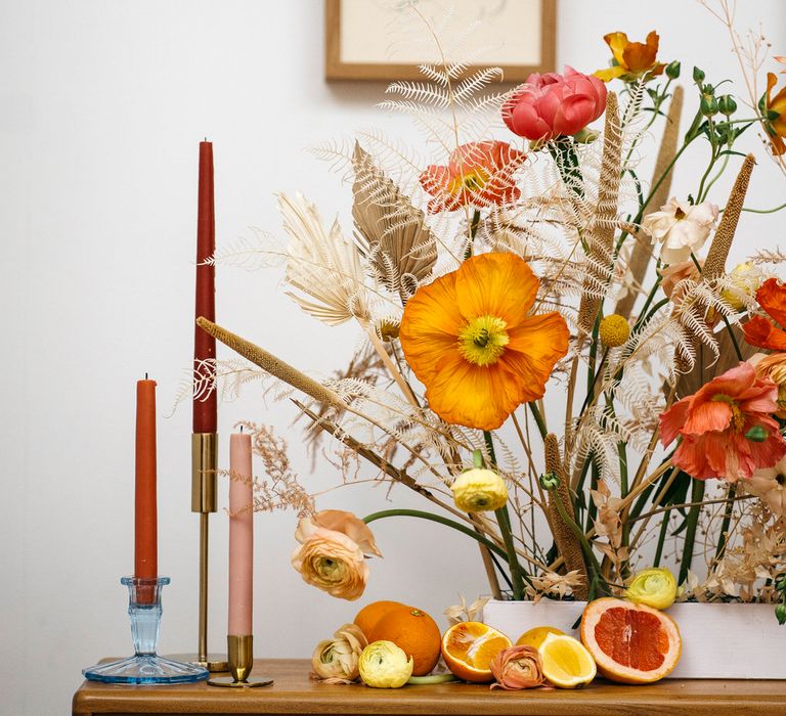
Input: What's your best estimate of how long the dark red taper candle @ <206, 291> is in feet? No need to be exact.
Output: About 1 foot.
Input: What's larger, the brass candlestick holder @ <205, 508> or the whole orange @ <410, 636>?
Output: The brass candlestick holder.
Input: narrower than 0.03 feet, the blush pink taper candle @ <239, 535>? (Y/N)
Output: N.
